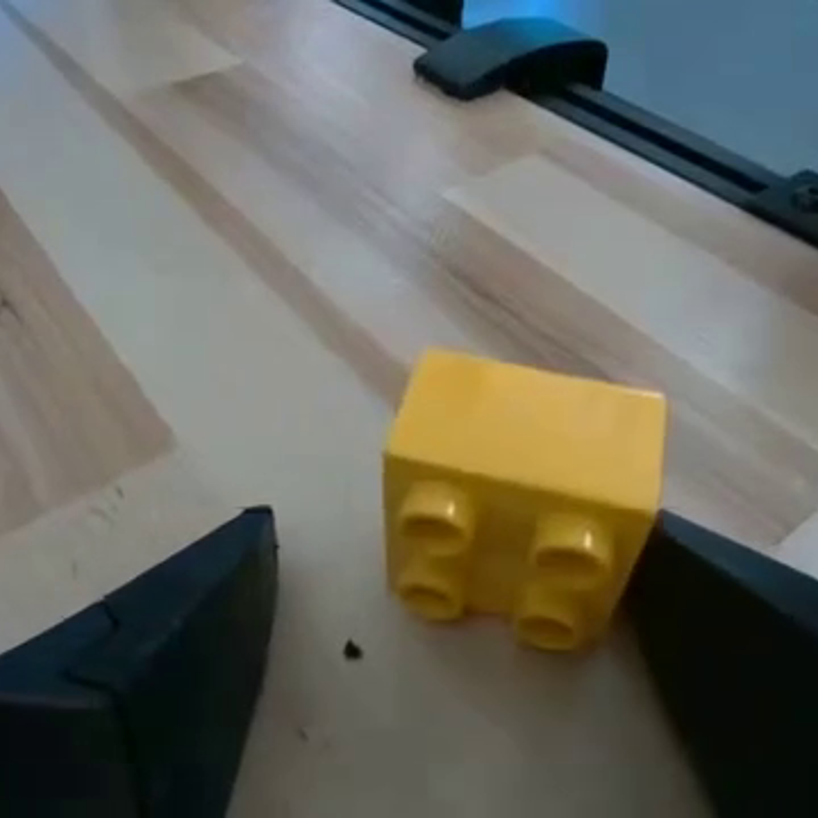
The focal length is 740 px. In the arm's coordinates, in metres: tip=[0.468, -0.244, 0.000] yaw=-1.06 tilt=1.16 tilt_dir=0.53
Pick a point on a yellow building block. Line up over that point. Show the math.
Yellow building block: at (528, 491)
Where the gripper would land: (463, 544)
Error right in the image ≈ 0.006 m
Error up in the image ≈ -0.012 m, ignoring height (the point only appears above the landing spot because of the viewpoint)
Image right, in the arm's axes = (cos(yaw), sin(yaw)) = (cos(-1.06), sin(-1.06)) = (0.489, -0.872)
Image up, in the arm's axes = (-sin(yaw), cos(yaw)) = (0.872, 0.489)
Move = error right × image right + error up × image up = 0.006 × (0.489, -0.872) + (-0.012) × (0.872, 0.489) = (-0.008, -0.011) m
Goal = tip + move = (0.468, -0.244) + (-0.008, -0.011) = (0.460, -0.255) m
Distance to move = √((-0.008)² + (-0.011)²) = 0.014 m
Lined up before the move (within 0.02 m)? 0.014 < 0.02, so yes
